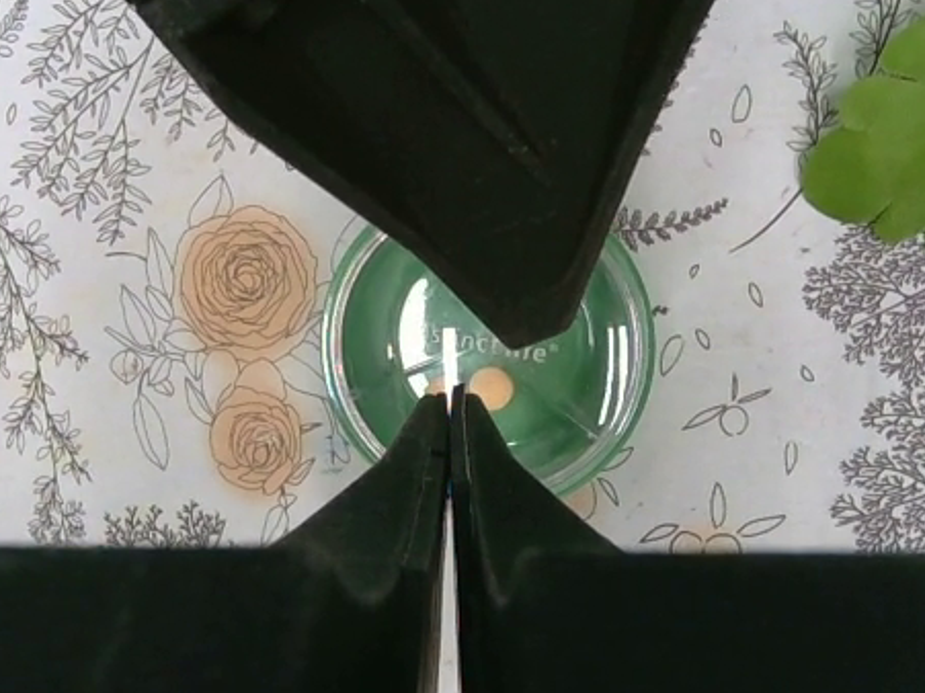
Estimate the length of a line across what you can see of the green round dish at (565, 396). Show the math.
Physical span ≈ 7.6 cm
Edge pixels: (324, 356), (650, 368)
Span in the image = √((650 − 324)² + (368 − 356)²) = 326 px
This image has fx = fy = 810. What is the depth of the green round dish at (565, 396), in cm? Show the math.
Depth = focal length × physical span / span in the image = 810 × 7.6 / 326 = 18.9 cm
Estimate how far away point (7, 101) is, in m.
0.22
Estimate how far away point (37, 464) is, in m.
0.22
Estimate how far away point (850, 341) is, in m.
0.18
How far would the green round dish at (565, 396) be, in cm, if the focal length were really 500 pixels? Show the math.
Depth = focal length × physical span / span in the image = 500 × 7.6 / 326 = 11.7 cm
